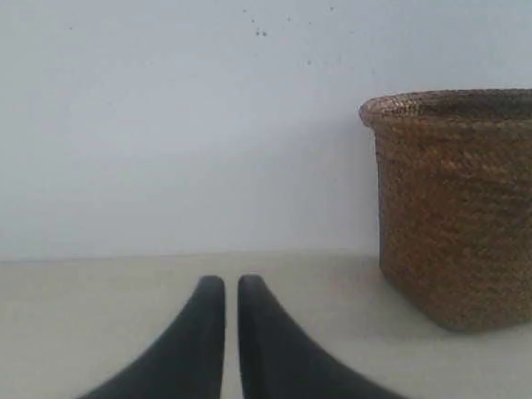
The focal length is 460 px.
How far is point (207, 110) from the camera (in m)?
0.640
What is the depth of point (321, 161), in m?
0.668
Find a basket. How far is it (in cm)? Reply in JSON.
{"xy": [453, 204], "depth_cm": 46.2}
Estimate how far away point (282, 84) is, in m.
0.628
